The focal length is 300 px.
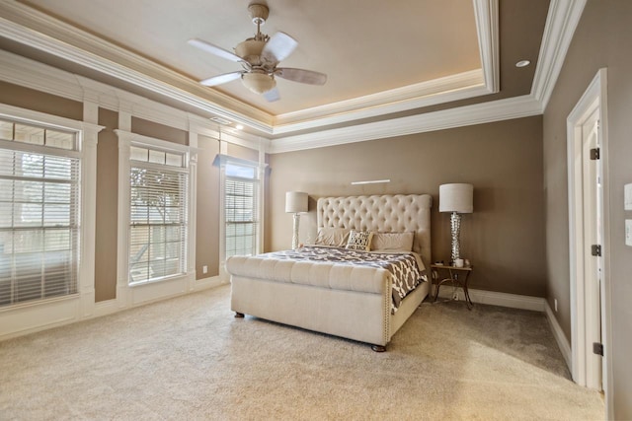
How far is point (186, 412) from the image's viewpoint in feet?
6.43

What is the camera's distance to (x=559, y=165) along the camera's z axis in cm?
296

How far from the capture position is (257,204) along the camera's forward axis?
6.23 meters

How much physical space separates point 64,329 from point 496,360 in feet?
14.4

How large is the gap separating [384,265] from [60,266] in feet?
12.1

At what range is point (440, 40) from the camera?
128 inches

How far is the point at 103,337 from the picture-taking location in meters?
3.14

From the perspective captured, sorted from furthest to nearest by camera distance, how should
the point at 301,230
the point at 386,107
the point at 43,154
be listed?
the point at 301,230 → the point at 386,107 → the point at 43,154

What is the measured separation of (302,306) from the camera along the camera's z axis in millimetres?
3262

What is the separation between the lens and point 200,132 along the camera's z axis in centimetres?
507

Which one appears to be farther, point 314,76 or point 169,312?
point 169,312

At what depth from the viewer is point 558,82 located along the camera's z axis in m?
3.00

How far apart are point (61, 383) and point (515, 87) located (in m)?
5.48

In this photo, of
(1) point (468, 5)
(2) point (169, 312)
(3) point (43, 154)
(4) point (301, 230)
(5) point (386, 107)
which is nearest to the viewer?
(1) point (468, 5)

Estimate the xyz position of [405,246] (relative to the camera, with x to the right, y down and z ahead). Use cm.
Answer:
(131, 54, 448)

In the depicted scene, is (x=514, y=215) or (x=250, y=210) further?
(x=250, y=210)

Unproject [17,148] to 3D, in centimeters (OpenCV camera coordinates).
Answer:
(-311, -65, 317)

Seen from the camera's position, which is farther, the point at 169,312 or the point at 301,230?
the point at 301,230

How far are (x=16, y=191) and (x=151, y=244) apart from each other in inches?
63.2

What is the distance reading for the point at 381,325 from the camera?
283cm

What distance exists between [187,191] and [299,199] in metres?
1.94

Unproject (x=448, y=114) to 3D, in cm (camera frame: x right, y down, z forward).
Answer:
(201, -145, 461)

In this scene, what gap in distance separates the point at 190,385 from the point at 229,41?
131 inches
